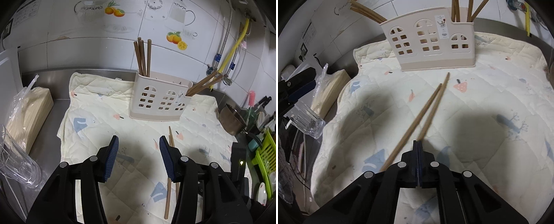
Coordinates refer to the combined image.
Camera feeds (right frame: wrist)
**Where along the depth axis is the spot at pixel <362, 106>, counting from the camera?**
Maybe 8.8 in.

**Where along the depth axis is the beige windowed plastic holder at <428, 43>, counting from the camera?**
Maybe 7.0 in.

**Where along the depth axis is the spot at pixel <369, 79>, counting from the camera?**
Maybe 11.4 in.

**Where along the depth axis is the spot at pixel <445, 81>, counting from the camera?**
Maybe 7.4 in.

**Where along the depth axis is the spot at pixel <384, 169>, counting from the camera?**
Maybe 5.0 in.

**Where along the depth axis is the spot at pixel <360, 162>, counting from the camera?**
Maybe 5.6 in.

